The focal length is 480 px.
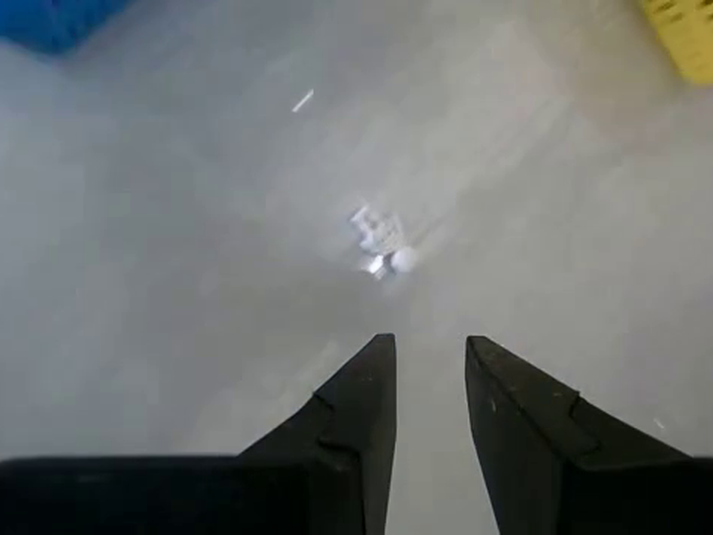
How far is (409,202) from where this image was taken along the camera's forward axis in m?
0.216

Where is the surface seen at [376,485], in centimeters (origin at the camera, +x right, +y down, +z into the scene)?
(0.3, 3.2, 7.1)

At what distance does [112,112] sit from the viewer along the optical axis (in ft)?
0.628

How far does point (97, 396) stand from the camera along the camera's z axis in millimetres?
193

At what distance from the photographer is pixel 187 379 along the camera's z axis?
0.200m

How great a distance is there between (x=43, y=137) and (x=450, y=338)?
184mm

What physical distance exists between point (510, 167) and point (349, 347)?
4.47 inches

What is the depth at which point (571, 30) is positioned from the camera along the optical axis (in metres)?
0.231

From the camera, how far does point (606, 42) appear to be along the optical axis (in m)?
0.235

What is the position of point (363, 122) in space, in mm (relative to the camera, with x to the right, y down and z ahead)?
(3, -63, 211)

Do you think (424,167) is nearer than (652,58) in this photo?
Yes

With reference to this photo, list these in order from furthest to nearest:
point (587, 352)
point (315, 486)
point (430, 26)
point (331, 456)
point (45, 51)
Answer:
point (587, 352)
point (430, 26)
point (45, 51)
point (331, 456)
point (315, 486)

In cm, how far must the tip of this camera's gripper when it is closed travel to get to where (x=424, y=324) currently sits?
11.2

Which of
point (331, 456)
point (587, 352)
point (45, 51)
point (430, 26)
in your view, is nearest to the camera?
point (331, 456)

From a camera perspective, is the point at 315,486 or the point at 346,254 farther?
the point at 346,254

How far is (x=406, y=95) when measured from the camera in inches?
8.45

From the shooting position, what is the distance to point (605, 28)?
23.4cm

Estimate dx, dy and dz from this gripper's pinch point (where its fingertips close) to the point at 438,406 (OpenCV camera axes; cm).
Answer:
(2.1, 4.5, 11.4)

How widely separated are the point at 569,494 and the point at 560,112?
0.216m

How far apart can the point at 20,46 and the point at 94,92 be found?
28 millimetres

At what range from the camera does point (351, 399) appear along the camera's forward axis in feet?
0.241

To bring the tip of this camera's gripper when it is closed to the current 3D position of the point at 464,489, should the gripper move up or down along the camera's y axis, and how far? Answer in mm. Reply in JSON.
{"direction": "down", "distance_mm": 87}

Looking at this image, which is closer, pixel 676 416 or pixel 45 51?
pixel 45 51

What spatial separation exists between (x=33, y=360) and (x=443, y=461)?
0.176 m

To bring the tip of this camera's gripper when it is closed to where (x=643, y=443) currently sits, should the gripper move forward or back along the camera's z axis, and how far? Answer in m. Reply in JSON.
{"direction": "back", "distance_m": 0.050}

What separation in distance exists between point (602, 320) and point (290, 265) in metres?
0.161

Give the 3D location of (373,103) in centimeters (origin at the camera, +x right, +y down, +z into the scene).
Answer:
(0.8, -7.2, 21.2)
